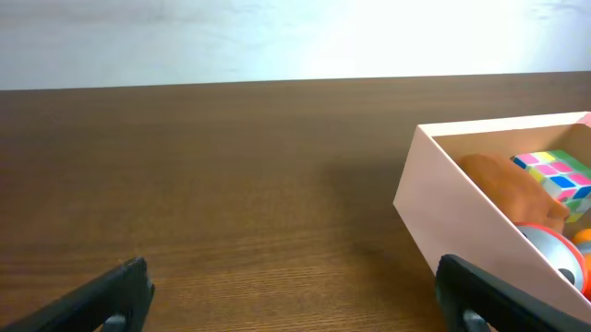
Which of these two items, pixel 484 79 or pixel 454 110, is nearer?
pixel 454 110

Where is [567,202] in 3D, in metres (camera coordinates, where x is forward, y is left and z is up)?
(0.279, -0.255, -0.034)

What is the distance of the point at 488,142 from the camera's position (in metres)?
0.290

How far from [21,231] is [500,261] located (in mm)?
419

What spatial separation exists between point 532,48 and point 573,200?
1.598ft

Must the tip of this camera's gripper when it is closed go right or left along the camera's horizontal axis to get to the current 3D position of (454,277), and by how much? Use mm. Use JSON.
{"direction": "right", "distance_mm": 47}

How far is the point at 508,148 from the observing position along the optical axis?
0.988 ft

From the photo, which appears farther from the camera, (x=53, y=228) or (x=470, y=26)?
(x=470, y=26)

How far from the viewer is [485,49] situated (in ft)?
1.972

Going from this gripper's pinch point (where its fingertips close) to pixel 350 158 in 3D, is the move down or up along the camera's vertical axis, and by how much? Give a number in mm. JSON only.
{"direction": "up", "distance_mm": 45}

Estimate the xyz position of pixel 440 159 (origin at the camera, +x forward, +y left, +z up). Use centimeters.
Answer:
(24.5, -11.9, 0.6)

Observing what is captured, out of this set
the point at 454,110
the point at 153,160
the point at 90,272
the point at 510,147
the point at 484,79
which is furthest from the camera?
the point at 484,79

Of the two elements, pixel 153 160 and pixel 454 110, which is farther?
pixel 454 110

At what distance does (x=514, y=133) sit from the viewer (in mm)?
288

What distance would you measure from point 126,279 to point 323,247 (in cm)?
22.2

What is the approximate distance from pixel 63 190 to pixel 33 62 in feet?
1.124

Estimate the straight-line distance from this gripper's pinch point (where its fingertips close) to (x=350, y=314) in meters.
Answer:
0.170

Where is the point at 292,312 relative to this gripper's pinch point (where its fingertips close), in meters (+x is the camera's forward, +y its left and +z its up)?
(0.142, 0.002, -0.082)

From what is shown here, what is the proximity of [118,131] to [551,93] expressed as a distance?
75.9 centimetres

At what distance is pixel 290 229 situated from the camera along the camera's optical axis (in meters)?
0.304

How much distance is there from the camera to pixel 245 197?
338 millimetres

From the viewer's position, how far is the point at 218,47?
546mm

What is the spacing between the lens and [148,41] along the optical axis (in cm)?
52.7

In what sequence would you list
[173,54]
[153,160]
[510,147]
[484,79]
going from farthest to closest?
[484,79] > [173,54] > [153,160] > [510,147]

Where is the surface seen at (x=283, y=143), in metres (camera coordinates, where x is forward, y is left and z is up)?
(0.423, 0.018, 0.032)

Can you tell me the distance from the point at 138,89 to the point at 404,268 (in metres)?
0.541

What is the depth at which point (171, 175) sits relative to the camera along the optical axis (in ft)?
1.204
